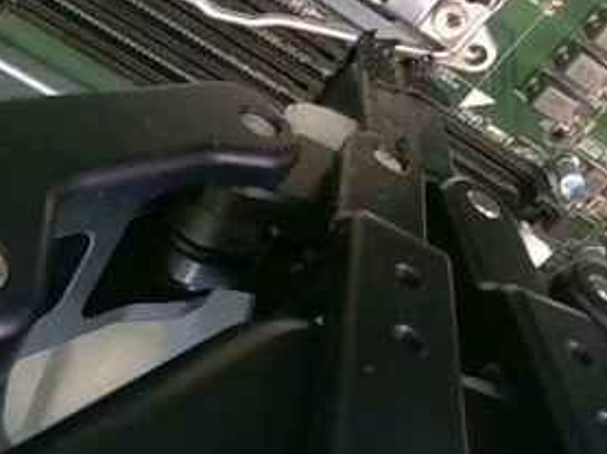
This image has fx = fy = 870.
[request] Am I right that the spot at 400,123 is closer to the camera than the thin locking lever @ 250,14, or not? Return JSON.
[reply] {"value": true}
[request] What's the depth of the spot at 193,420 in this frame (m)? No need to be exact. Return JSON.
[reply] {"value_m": 0.07}
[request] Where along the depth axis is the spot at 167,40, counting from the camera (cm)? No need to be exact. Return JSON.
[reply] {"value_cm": 20}
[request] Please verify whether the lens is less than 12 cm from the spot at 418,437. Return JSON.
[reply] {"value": true}
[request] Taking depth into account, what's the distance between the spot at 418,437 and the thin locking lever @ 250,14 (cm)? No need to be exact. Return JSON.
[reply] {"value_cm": 14}
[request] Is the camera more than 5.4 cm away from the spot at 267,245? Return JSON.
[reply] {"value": true}
